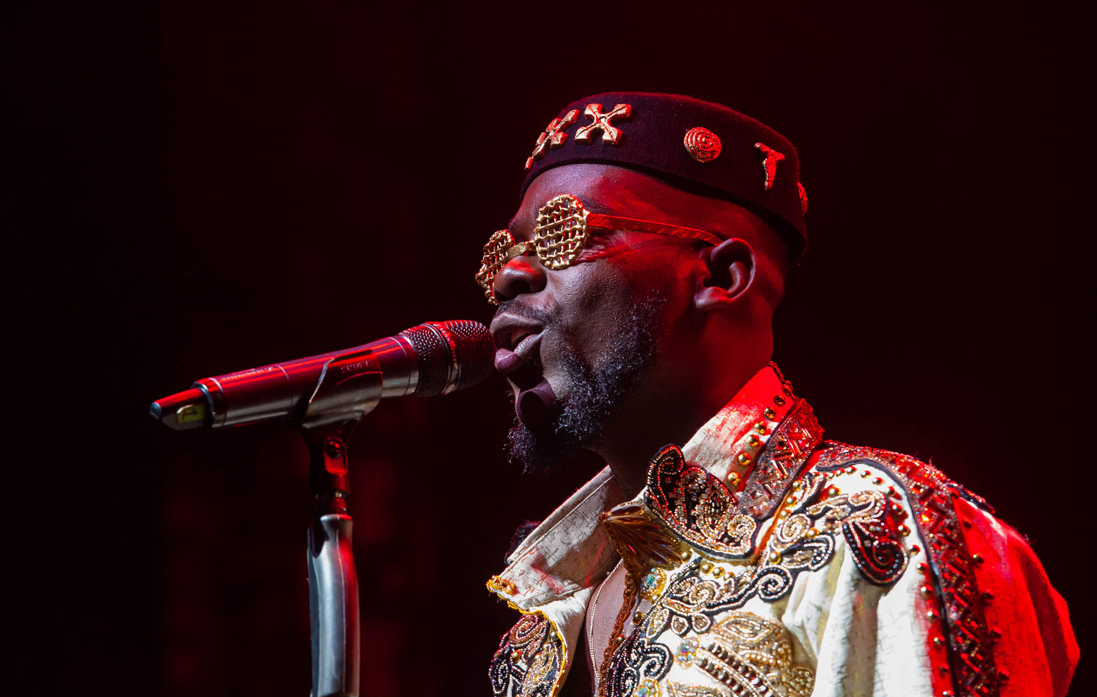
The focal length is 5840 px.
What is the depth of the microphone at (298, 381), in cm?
386.2
